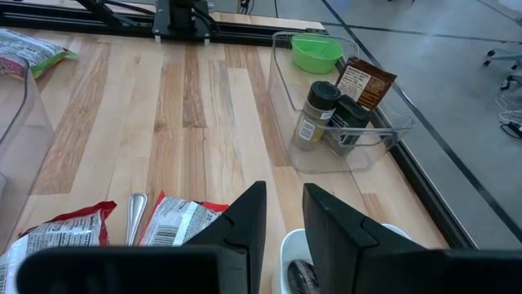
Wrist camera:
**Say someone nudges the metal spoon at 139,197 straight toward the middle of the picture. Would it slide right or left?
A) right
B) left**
A)

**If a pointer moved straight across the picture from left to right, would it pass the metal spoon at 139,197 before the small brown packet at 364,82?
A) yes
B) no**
A)

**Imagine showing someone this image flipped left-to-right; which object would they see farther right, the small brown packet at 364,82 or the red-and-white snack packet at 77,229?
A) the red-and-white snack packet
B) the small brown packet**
A)

